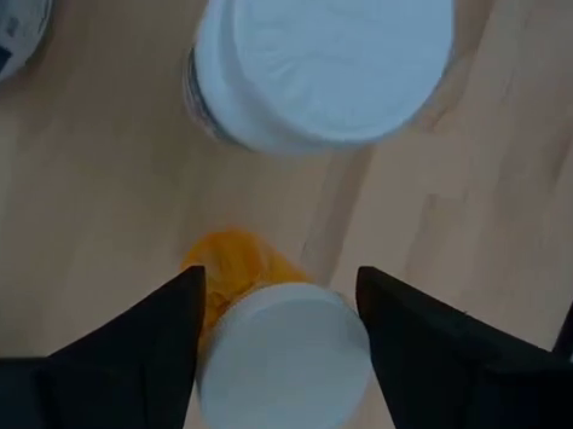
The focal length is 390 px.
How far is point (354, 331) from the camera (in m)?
0.095
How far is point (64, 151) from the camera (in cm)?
14.8
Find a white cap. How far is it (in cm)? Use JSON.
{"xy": [287, 372], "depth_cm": 9.3}
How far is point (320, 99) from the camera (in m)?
0.071
